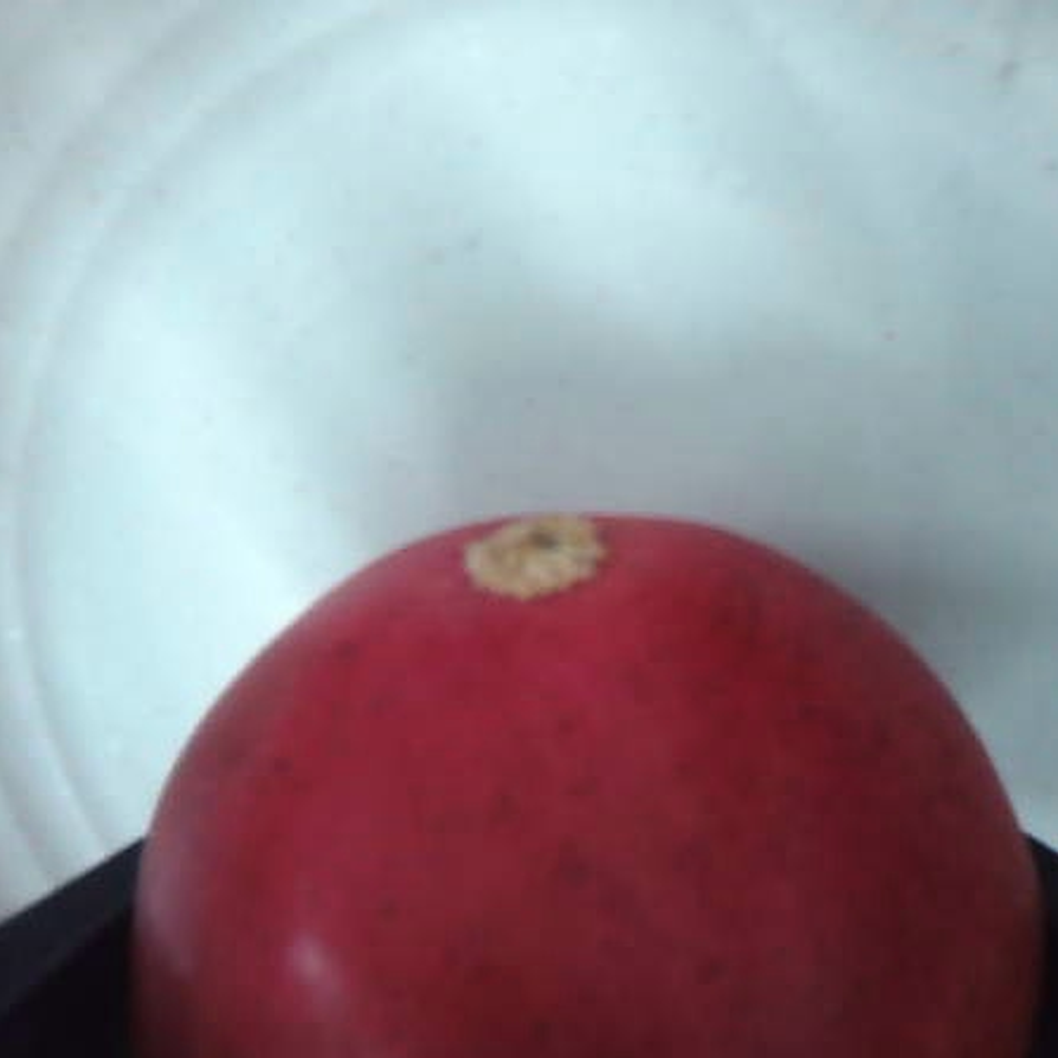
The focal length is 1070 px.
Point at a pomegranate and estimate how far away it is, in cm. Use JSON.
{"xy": [583, 853], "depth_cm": 6.7}
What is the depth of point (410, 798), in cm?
7.0
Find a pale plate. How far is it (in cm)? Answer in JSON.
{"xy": [159, 358], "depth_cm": 12.6}
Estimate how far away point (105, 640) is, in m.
0.140
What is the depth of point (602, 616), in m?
0.078
